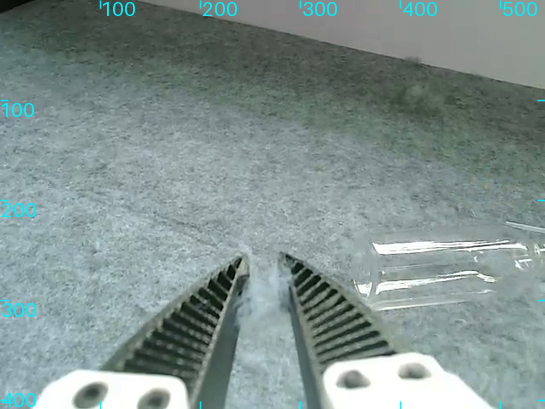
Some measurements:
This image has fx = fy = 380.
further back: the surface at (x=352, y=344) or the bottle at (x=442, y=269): the bottle at (x=442, y=269)
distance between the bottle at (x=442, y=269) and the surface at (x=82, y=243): 22.1 cm
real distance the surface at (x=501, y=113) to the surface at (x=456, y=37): 9.5 cm
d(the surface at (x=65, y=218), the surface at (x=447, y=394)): 24.3 cm
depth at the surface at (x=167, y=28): 43.7 cm
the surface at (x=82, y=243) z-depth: 23.5 cm
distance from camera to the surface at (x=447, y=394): 6.9 cm
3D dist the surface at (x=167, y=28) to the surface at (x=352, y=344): 44.2 cm
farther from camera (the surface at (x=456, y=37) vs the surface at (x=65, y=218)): the surface at (x=456, y=37)
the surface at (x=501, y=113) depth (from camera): 35.7 cm
